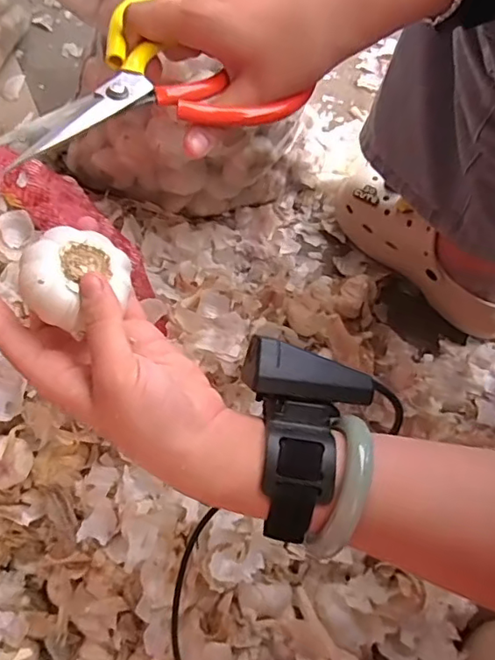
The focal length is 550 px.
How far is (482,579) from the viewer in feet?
0.898

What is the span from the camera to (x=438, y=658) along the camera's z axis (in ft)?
1.579

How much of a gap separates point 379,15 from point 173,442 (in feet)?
0.762

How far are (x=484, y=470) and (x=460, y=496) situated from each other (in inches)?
0.87

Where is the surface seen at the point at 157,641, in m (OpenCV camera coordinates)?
(-0.070, 0.238, 0.433)

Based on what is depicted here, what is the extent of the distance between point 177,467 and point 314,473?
0.068 meters

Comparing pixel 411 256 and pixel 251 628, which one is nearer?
pixel 251 628

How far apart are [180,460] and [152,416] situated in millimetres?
28

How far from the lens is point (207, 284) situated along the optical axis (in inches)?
21.93

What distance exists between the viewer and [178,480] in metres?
0.280

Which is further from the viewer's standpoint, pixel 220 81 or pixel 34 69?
pixel 34 69

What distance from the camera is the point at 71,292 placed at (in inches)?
10.47

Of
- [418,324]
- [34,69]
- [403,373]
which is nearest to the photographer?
[403,373]

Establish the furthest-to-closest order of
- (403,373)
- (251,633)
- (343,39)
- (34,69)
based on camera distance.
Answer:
(34,69) > (403,373) > (251,633) > (343,39)

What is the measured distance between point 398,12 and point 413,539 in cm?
25.8

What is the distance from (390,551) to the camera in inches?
11.10

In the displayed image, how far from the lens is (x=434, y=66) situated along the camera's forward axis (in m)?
0.472

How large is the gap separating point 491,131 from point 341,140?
32.2 centimetres

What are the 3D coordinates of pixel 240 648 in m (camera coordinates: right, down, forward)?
(-0.007, 0.251, 0.451)

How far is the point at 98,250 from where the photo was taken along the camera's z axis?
0.285 meters

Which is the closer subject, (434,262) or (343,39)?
(343,39)

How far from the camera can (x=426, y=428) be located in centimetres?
58.4

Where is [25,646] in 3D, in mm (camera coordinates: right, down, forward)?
(-181, 257, 453)
